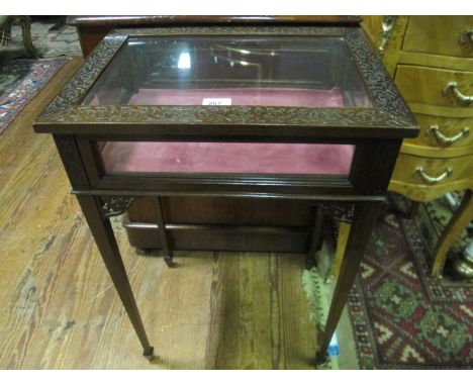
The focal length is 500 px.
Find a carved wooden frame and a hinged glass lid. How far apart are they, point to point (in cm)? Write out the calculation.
Carved wooden frame: pixel (232, 114), depth ≈ 77.3 cm
Hinged glass lid: pixel (231, 74), depth ≈ 102.1 cm
Offset across the image ≈ 12.0 cm
Depth offset = 102.1 - 77.3 = 24.8 cm
Straight-line distance = sqrt(offset across the image^2 + depth offset^2) = sqrt(12.0^2 + 24.8^2) = 27.6 cm
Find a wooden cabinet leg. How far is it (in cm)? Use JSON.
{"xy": [113, 265], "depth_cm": 100.2}
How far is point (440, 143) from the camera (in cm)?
113.1
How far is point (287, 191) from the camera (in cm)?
84.8
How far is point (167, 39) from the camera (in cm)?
105.6
